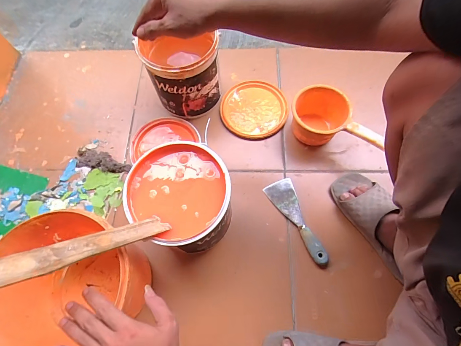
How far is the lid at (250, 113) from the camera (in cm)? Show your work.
Opposite edges: (219, 110), (289, 110)
Physical size across the view: about 18.3 cm
Size in pixels = 289 - 219 = 70 px
Focal length: about 270 px
Depth = focal length * physical size / size in pixels = 270 * 18.3 / 70 = 70.6 cm
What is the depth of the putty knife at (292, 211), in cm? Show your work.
Opposite edges: (273, 183), (328, 262)
Physical size across the view: about 21.4 cm
Size in pixels = sqrt((328 - 273)^2 + (262 - 183)^2) = 96 px
Depth = focal length * physical size / size in pixels = 270 * 21.4 / 96 = 60.2 cm
